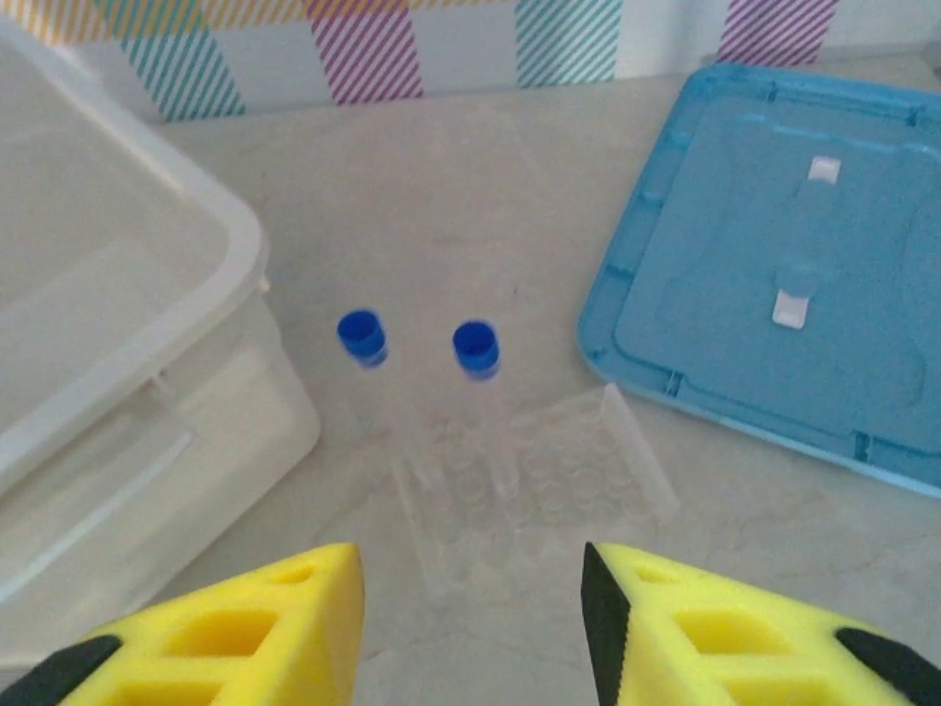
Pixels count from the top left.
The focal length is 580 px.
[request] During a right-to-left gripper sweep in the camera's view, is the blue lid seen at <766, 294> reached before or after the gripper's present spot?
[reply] before
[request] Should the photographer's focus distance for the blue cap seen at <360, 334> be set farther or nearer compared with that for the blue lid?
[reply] nearer
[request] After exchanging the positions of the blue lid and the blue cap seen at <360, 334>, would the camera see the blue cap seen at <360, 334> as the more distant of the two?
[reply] yes
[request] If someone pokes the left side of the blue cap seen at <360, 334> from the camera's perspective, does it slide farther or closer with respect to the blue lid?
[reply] closer
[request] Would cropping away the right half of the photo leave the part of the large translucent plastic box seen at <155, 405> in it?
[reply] yes
